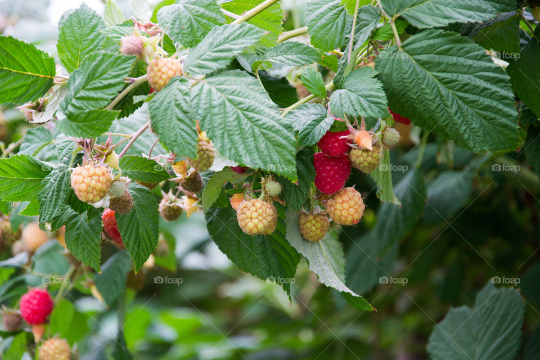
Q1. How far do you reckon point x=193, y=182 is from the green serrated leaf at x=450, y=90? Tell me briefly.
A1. I get 146 mm.

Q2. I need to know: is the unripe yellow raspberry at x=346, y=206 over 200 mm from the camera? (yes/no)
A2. yes

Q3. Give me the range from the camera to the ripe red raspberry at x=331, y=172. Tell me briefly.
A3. Estimated at 363 mm.

